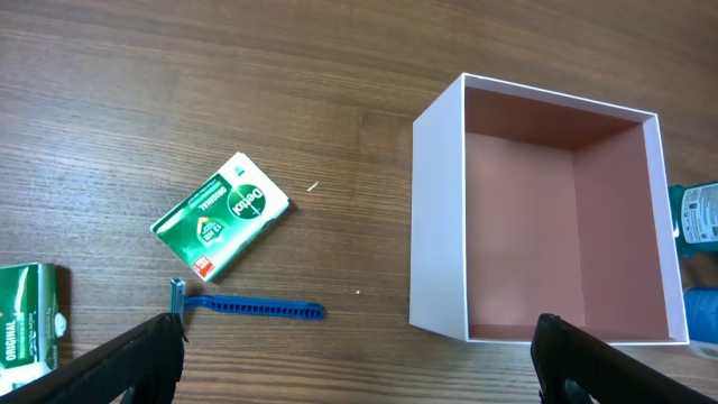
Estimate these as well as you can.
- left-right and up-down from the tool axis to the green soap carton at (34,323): 0.208 metres left and 0.099 metres down
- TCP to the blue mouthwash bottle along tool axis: 0.253 metres
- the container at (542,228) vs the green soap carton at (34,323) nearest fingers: the green soap carton
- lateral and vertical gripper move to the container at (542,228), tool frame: 0.186 metres right and 0.112 metres down
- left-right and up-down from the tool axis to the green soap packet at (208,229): 0.109 metres left and 0.061 metres down
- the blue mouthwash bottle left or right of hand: right
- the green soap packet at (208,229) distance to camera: 0.264 metres
